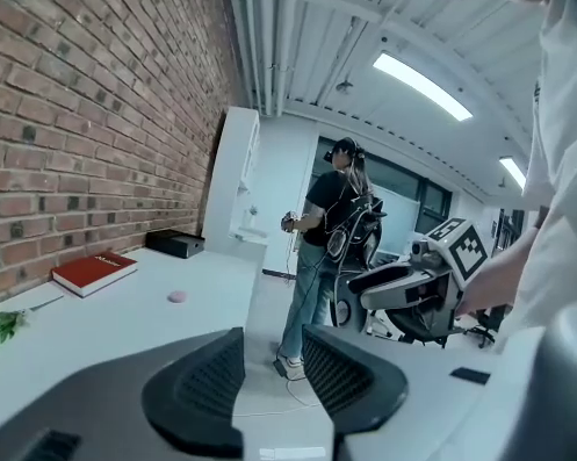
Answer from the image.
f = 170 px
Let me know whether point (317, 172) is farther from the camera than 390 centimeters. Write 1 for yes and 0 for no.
0

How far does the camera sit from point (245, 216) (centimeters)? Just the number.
230.1

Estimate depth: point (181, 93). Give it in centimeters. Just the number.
71.8

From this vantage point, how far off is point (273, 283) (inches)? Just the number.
98.5

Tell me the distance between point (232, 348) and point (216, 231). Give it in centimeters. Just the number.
149.0

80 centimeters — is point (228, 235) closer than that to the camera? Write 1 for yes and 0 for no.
0

